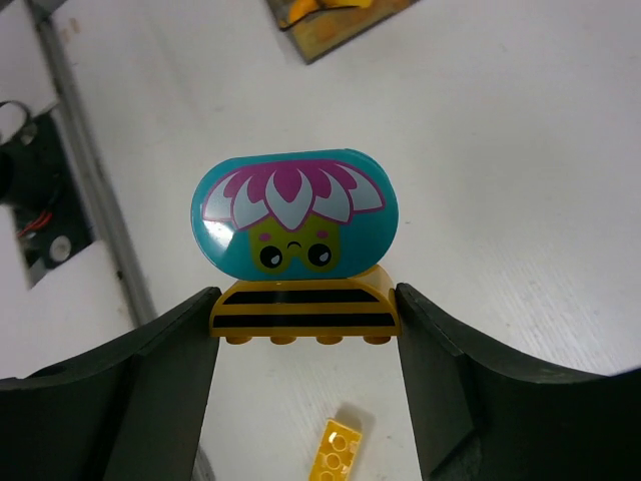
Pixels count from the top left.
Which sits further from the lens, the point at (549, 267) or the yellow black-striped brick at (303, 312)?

the point at (549, 267)

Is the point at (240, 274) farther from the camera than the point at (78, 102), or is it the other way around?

the point at (78, 102)

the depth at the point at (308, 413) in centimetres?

about 36.0 centimeters

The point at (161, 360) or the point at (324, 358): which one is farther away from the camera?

the point at (324, 358)

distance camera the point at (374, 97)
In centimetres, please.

about 37.7 centimeters

